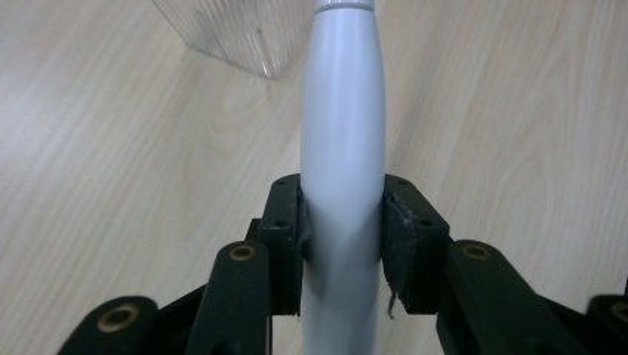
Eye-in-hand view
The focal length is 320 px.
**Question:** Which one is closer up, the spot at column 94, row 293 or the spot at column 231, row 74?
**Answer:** the spot at column 94, row 293

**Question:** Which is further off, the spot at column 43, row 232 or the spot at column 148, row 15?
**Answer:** the spot at column 148, row 15

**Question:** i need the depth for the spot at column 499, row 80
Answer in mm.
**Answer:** 217 mm

